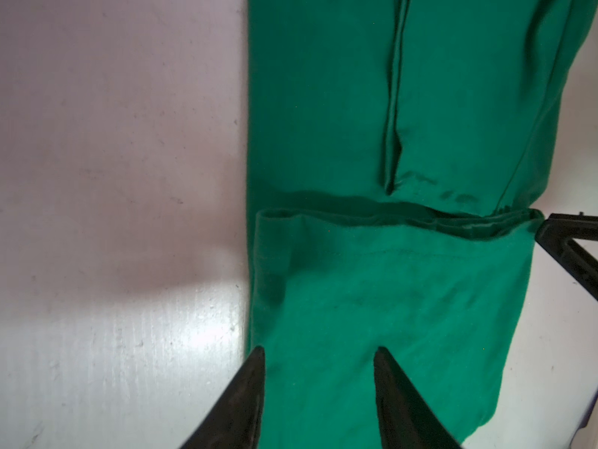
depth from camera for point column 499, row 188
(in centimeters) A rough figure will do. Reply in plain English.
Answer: The estimated depth of point column 499, row 188 from the camera is 15 centimetres.
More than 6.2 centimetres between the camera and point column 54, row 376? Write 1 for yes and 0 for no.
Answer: 1
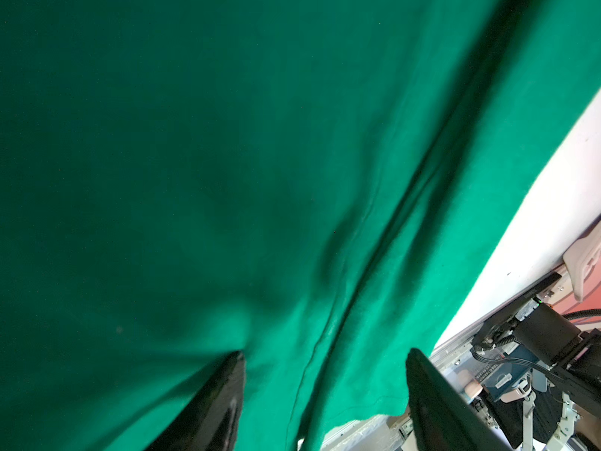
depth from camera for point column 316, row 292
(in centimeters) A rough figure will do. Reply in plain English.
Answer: The estimated depth of point column 316, row 292 from the camera is 10 centimetres.
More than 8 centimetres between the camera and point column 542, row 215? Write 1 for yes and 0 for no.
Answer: 1
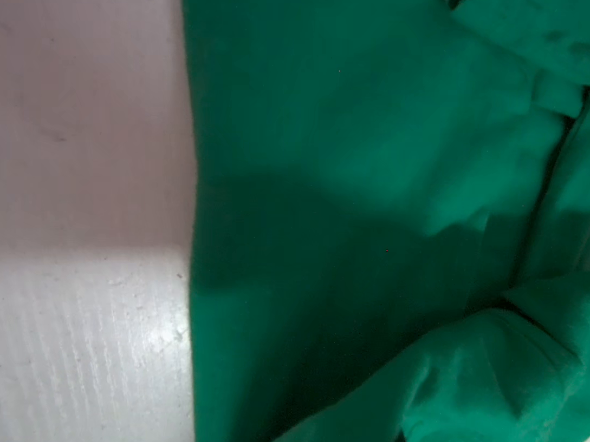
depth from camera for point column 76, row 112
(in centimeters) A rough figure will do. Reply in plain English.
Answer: The estimated depth of point column 76, row 112 from the camera is 11 centimetres.
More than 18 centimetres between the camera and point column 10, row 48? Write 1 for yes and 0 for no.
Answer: 0
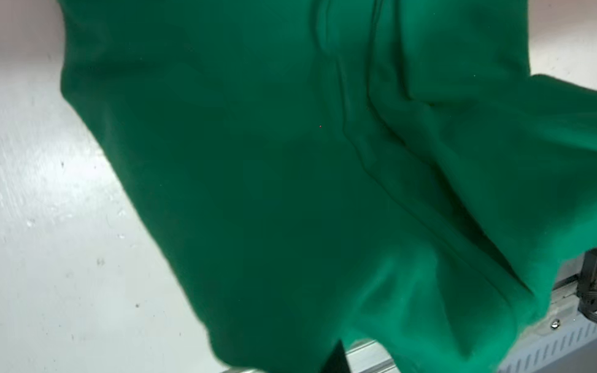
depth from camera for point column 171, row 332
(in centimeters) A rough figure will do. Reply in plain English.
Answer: The estimated depth of point column 171, row 332 from the camera is 22 centimetres.
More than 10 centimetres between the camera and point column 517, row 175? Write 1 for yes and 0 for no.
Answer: 1
